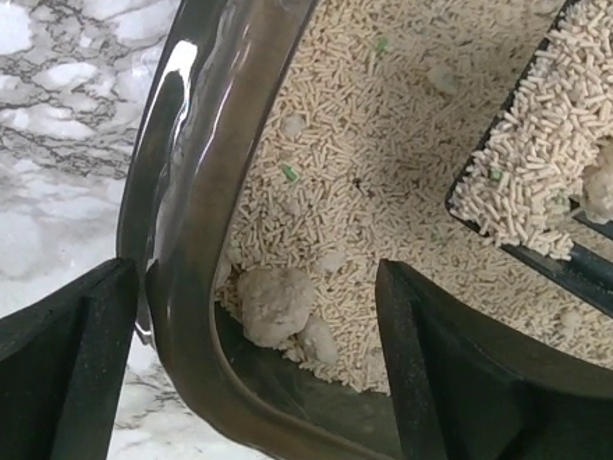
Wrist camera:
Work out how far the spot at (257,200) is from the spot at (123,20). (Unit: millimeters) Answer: roughly 99 millimeters
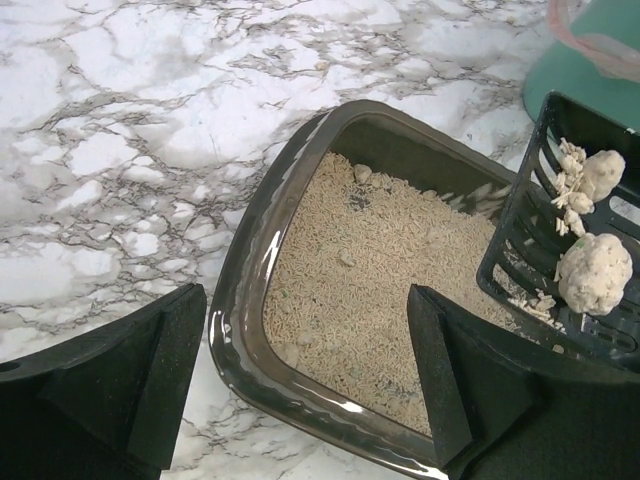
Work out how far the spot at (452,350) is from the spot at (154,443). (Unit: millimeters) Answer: roughly 83 millimeters
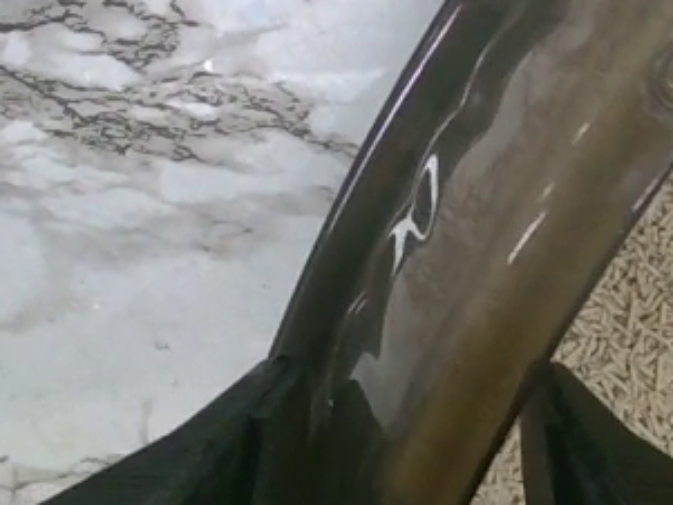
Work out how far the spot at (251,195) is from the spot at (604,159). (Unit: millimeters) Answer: roughly 138 millimeters
